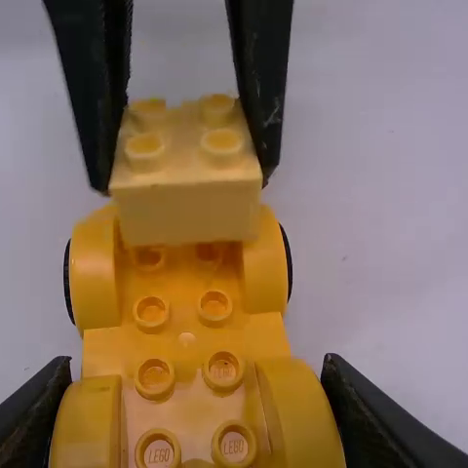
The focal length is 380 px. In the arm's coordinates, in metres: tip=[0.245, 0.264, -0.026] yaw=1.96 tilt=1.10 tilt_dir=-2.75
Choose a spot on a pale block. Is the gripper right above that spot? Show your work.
Pale block: at (189, 200)
Where the gripper would land: (200, 378)
Offset right in the picture ~ -0.003 m
Offset up in the picture ~ 0.028 m
Picture right, in the arm's axes = (cos(yaw), sin(yaw)) = (cos(1.96), sin(1.96)) = (-0.379, 0.925)
Picture up, in the arm's axes = (-sin(yaw), cos(yaw)) = (-0.925, -0.379)
Move = offset right * picture right + offset up * picture up = -0.003 * (-0.379, 0.925) + 0.028 * (-0.925, -0.379) = (-0.025, -0.013) m
Goal = tip + move = (0.245, 0.264) + (-0.025, -0.013) = (0.220, 0.251) m
Distance to move = sqrt((-0.025)**2 + (-0.013)**2) = 0.028 m
Lined up (within 0.02 m)? 0.028 >= 0.02, so no
